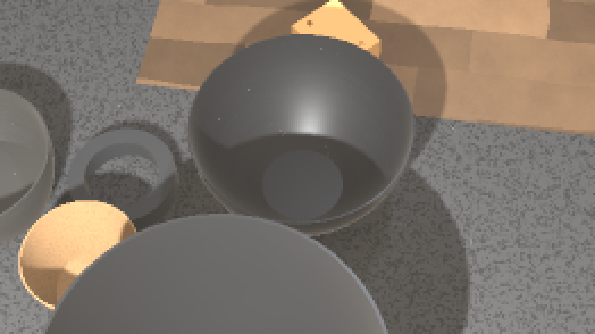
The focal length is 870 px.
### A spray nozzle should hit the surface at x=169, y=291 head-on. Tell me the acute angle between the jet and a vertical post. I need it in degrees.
80 deg

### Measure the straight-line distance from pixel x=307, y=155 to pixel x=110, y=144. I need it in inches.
8.0 inches

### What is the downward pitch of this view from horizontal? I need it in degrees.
59 deg

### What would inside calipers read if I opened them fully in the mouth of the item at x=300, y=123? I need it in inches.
8.0 inches

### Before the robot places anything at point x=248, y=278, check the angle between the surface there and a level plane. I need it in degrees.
81 deg

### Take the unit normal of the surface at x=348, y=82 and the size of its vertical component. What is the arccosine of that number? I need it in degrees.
66 deg

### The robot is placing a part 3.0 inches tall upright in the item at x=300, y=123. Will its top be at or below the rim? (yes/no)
Yes

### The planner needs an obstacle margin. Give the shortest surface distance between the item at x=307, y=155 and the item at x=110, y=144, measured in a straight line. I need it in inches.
2.0 inches

